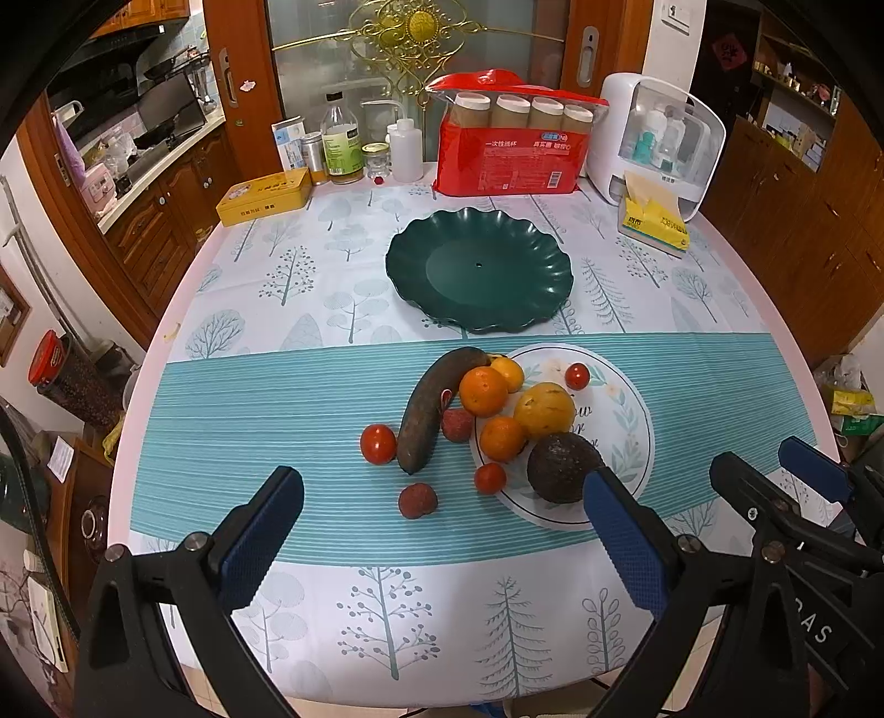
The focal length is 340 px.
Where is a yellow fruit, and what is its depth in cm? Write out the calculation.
Location: (545, 410)
Endpoints: (513, 417), (573, 402)
Size in the image = √((573 − 513)² + (417 − 402)²) = 62 px
True size ≈ 5.5 cm
Depth = focal length × true size / size in the image = 340 × 5.5 / 62 = 30.2 cm
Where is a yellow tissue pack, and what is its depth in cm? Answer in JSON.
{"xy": [652, 220], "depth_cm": 46.3}
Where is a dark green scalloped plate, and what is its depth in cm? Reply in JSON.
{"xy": [477, 270], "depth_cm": 43.0}
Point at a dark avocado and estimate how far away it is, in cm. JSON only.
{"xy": [563, 457], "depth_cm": 25.0}
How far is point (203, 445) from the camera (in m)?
0.301
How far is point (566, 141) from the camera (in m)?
0.460
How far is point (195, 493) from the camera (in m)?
0.272
